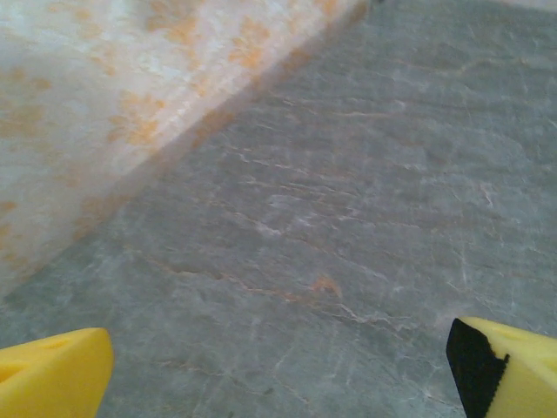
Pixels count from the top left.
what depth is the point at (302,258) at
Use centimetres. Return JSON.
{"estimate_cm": 23}

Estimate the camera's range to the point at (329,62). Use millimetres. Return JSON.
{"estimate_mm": 374}

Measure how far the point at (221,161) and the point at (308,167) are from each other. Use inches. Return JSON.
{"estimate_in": 3}

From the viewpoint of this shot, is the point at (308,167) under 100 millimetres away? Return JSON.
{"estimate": false}

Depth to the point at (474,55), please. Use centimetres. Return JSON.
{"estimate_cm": 35}

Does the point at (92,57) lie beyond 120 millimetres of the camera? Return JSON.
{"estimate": true}

